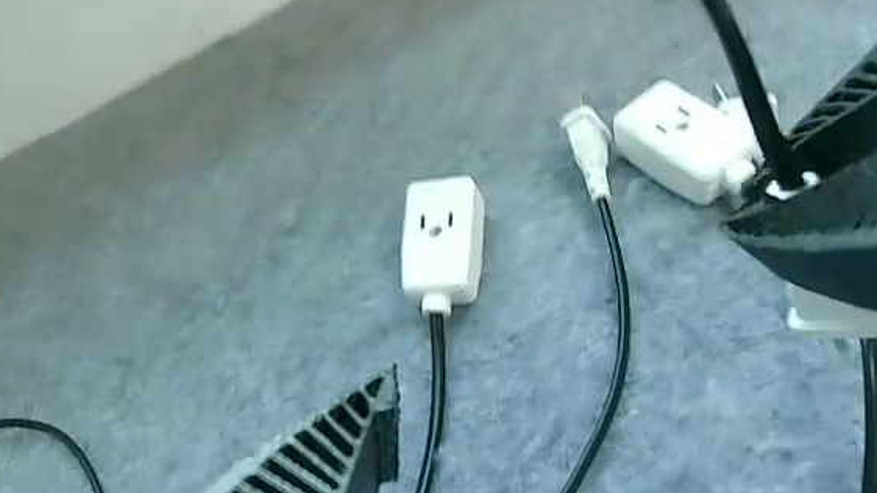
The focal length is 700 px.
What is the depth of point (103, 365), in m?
0.321
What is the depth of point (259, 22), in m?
0.431
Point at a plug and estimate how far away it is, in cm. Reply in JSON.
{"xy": [445, 208], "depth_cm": 28.2}
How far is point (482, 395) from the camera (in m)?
0.258
